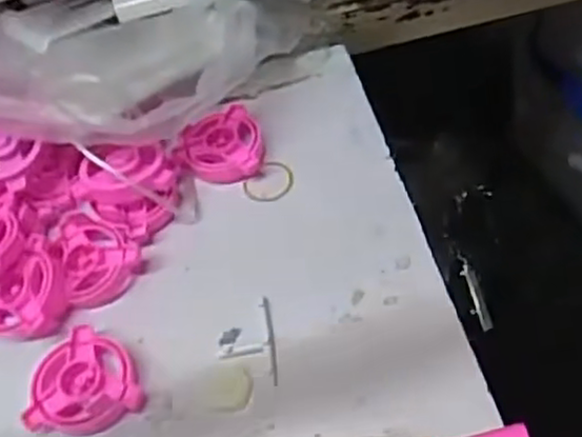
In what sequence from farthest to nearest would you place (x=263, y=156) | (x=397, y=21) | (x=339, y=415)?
(x=397, y=21), (x=263, y=156), (x=339, y=415)

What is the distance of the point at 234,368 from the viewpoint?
1.279 feet

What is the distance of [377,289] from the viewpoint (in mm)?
405

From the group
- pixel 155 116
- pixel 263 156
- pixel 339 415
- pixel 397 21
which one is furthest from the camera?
pixel 397 21

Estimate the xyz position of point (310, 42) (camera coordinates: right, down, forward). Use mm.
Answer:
(15, -123, 508)

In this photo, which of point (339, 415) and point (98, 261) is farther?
point (98, 261)

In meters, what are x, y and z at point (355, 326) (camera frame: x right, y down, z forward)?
(0.036, 0.059, 0.395)

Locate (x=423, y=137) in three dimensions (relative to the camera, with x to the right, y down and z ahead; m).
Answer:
(0.173, -0.106, 0.925)

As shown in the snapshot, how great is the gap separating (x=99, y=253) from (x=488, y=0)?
33.8 centimetres

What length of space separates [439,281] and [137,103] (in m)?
0.201

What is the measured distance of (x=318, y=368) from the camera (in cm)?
38.5

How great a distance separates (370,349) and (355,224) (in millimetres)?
79

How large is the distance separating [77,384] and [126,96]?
6.33 inches

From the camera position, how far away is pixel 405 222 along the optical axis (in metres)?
0.424

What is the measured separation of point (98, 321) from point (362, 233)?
0.154 meters

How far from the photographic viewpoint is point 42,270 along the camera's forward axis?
41.5 centimetres

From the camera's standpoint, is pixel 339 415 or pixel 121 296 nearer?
pixel 339 415

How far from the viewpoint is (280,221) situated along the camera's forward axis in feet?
1.448

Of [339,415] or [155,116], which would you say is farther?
[155,116]

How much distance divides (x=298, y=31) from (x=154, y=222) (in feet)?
0.559

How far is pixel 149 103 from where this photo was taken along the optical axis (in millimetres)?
431

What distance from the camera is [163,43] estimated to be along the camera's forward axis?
45.1 centimetres

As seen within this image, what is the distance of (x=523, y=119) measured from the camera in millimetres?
905
